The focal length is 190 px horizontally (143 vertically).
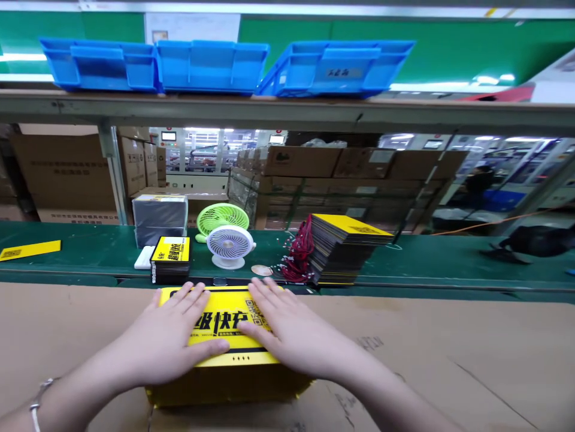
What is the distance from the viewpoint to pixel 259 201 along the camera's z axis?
1098 millimetres

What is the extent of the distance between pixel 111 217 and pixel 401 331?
1246 mm

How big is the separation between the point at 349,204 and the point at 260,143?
2.943 m

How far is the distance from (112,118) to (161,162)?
1.086m

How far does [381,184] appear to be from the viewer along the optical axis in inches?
53.08

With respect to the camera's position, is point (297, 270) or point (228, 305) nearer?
point (228, 305)

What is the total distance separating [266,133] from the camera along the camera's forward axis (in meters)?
3.689

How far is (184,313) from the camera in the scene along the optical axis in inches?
9.19

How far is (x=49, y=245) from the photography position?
45.1 centimetres

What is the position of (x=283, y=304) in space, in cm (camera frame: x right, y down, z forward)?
(-0.8, 17.9, 31.8)

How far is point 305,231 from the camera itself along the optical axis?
0.722m

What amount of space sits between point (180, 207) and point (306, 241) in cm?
44.7

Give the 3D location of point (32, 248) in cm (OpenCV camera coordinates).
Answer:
(-95.6, 18.0, 40.6)

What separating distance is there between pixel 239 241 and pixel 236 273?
0.155 m

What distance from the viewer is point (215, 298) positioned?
0.987 ft

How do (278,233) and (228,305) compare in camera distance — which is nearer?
(228,305)

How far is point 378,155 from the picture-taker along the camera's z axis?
47.53 inches

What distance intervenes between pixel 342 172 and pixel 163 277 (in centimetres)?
107.2

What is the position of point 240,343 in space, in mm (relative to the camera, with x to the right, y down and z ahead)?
(-58, 223, 251)

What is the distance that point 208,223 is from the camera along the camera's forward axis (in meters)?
0.750

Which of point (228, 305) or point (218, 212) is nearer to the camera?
point (228, 305)
